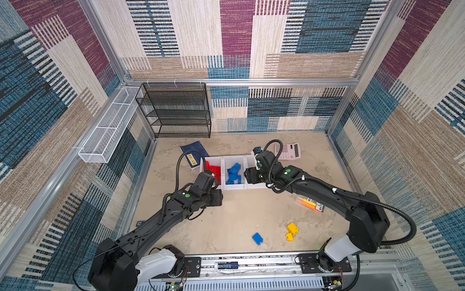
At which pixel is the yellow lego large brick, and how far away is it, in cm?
(293, 229), 81.5 cm
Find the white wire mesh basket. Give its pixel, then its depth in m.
(98, 148), 0.710 m
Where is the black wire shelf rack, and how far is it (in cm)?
(173, 109), 111.4 cm
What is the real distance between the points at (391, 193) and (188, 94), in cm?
108.2
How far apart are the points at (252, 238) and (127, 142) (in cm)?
79.9
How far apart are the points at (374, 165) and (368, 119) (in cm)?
22.3
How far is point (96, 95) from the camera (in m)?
0.769
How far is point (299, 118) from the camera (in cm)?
119.7
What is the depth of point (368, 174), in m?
0.920
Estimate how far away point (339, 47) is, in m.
0.853
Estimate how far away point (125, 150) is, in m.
0.964
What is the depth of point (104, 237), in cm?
79.5
